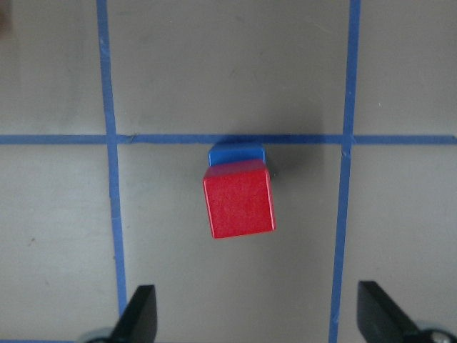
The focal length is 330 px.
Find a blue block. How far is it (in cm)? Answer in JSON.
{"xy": [221, 153], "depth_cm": 29.1}
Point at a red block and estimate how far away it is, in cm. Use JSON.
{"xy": [237, 187], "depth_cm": 25.0}
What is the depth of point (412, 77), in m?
0.320
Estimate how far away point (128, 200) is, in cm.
34.9
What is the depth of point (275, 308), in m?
0.371
